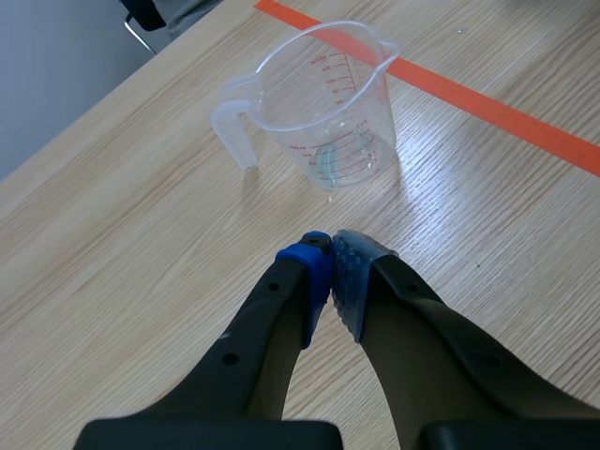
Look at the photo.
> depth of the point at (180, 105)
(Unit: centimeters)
~41.3 cm
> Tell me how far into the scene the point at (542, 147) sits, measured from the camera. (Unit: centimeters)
~24.6 cm
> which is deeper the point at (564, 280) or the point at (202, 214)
the point at (202, 214)
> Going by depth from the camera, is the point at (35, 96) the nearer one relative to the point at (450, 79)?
no
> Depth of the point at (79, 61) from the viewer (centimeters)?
~77.5 cm
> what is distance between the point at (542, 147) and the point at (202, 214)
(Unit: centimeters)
~26.4 cm
